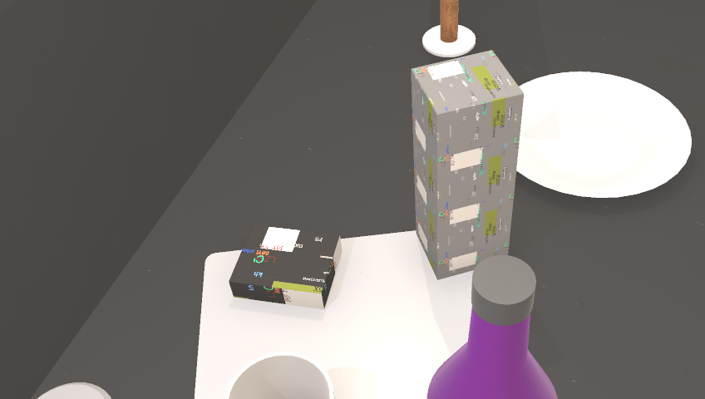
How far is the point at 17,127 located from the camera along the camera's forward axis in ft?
2.843

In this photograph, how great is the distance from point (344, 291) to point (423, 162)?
0.156 m

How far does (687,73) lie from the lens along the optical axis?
937mm

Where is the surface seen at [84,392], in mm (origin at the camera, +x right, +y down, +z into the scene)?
(-197, 142, 560)

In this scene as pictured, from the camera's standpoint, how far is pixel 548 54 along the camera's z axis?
38.88 inches

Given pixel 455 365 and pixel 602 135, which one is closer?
pixel 455 365

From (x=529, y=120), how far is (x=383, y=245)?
24.8 cm

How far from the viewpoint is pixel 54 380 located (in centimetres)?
70.0

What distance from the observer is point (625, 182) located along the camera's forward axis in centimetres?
80.0

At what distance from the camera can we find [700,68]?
0.942 m

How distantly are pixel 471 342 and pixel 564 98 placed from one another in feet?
1.921

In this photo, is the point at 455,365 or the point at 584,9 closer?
the point at 455,365

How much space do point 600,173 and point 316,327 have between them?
354 millimetres

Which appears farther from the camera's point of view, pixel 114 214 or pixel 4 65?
pixel 114 214

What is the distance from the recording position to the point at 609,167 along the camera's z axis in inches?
32.62

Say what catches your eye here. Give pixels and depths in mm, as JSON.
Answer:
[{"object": "plate", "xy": [599, 135], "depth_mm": 865}, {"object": "box", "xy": [287, 267], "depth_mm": 737}]

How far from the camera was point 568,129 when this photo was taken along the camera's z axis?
0.877 meters

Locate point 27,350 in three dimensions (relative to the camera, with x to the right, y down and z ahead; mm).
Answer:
(-410, 190, 958)
